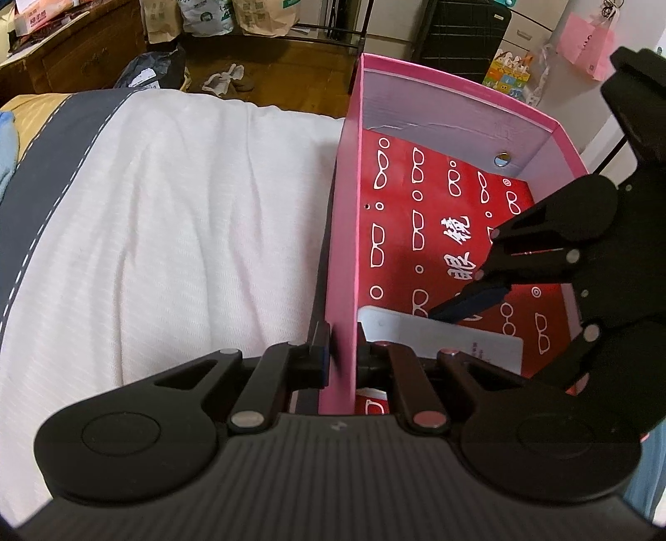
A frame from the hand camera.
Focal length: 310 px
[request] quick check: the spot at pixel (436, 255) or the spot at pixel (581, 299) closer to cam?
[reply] spot at pixel (581, 299)
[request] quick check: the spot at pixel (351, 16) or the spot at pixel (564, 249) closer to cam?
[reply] spot at pixel (564, 249)
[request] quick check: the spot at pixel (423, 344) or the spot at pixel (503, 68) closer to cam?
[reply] spot at pixel (423, 344)
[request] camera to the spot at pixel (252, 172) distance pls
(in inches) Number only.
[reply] 11.3
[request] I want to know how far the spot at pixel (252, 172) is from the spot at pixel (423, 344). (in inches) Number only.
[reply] 8.6
